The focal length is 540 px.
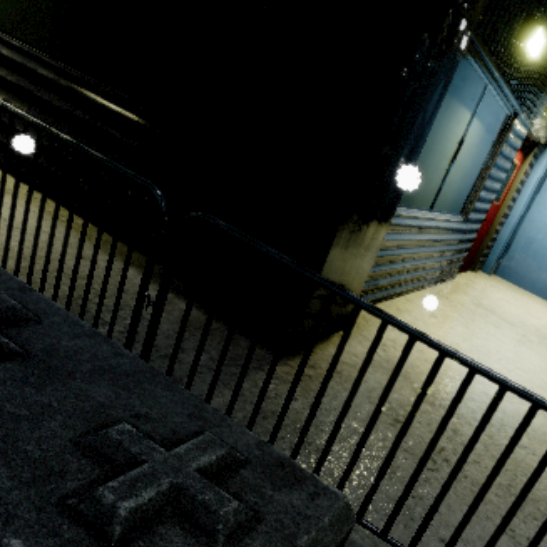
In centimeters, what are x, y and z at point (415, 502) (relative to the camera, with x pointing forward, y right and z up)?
(254, 73, -118)

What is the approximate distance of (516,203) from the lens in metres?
10.1

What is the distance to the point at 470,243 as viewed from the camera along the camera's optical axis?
328 inches

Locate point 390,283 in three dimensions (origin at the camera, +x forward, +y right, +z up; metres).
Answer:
(5.73, 1.29, -0.11)

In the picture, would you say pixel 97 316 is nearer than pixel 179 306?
Yes

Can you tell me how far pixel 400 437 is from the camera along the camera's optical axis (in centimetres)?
190

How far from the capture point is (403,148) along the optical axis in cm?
377

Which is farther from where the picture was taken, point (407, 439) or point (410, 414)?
point (407, 439)

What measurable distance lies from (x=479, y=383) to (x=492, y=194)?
438 cm

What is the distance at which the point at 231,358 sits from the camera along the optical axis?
3.41m

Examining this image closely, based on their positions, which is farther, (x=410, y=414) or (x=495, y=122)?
(x=495, y=122)

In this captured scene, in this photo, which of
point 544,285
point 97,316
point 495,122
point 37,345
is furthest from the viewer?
point 544,285

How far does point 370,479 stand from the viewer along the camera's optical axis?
103 inches

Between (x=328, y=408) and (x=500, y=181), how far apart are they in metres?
6.18

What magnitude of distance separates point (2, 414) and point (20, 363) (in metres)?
0.29

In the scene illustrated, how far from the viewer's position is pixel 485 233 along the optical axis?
9.58m

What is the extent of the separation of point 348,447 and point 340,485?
815 mm

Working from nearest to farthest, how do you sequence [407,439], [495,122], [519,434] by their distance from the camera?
[519,434], [407,439], [495,122]

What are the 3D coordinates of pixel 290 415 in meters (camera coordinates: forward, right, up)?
(2.98, 0.10, -0.81)

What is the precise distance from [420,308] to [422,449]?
3.25m

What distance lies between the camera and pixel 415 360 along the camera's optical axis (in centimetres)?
448

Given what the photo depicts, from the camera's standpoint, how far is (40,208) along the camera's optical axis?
2784mm

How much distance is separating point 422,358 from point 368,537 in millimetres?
2582
